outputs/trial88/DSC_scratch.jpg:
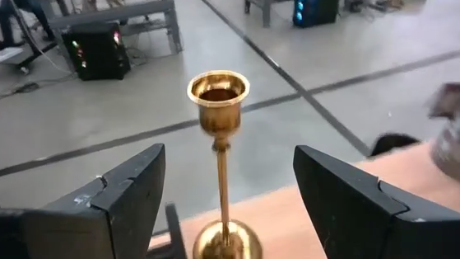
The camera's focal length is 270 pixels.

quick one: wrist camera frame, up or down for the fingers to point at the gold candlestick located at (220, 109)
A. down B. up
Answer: B.
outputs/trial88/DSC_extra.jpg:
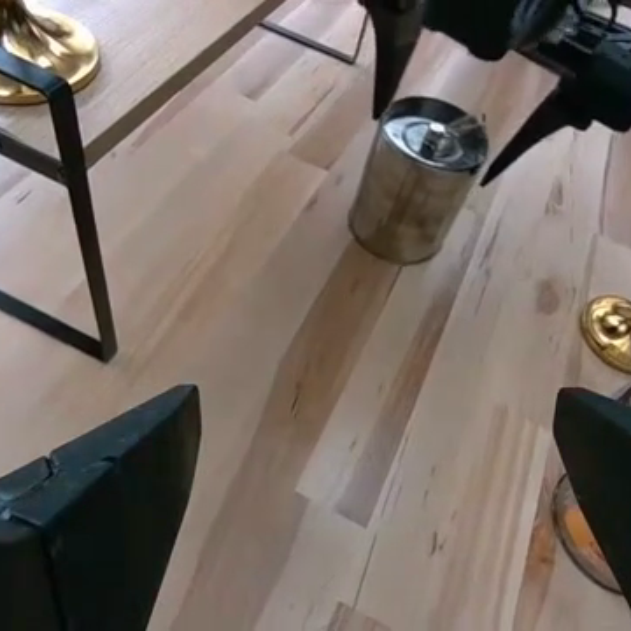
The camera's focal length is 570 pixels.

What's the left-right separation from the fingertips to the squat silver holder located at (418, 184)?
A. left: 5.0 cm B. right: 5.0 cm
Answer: B.
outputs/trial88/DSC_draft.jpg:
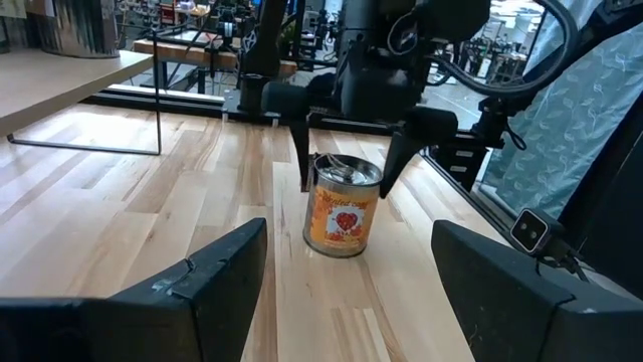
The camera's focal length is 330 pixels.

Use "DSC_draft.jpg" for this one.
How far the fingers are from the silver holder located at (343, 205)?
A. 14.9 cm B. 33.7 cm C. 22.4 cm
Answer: C.
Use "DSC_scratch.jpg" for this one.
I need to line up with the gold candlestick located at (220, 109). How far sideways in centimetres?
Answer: left: 0.3 cm
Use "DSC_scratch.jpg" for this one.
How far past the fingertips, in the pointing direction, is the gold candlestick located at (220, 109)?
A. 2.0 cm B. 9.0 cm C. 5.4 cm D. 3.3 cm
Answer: D.
